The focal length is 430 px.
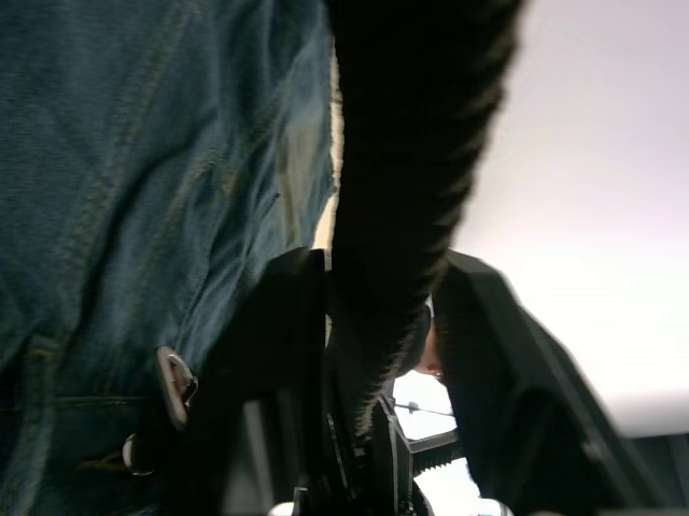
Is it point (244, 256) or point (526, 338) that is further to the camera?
point (244, 256)

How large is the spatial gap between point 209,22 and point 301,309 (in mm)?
160

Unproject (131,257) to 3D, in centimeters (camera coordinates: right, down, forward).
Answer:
(-8.3, 0.0, 16.7)

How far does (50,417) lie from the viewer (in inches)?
5.77

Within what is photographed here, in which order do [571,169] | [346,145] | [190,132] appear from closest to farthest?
[346,145] → [190,132] → [571,169]

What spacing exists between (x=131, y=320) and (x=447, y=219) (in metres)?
0.16

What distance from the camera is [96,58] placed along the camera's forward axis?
5.02 inches

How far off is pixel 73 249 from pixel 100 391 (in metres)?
0.07

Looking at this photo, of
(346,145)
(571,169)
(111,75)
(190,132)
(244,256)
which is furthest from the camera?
(571,169)

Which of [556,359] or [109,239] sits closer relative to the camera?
[556,359]

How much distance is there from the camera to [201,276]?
0.719 feet

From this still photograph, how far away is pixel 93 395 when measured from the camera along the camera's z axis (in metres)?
0.17

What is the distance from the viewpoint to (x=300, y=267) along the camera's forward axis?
80 mm

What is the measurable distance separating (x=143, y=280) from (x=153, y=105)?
71mm

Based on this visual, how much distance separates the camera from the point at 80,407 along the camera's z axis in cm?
16.1

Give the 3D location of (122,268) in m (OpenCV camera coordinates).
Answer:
(-0.085, 0.005, 0.163)

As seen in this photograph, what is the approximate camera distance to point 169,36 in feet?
0.51

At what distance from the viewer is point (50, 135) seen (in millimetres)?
121

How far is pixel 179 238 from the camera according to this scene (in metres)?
0.19

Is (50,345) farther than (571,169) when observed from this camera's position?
No

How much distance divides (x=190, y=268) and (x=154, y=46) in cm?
10.0

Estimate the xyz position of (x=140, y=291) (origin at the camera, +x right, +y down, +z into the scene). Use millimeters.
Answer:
(-85, 15, 178)
